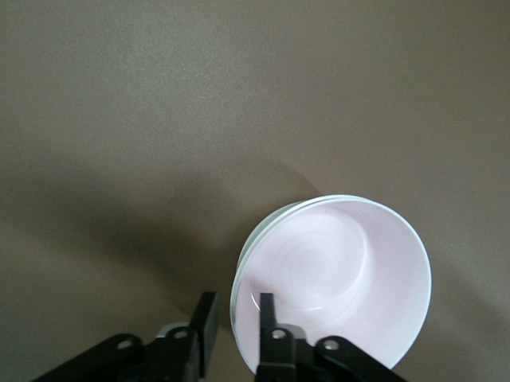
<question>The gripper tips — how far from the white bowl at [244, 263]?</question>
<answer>Around 2.8 centimeters, I'd say.</answer>
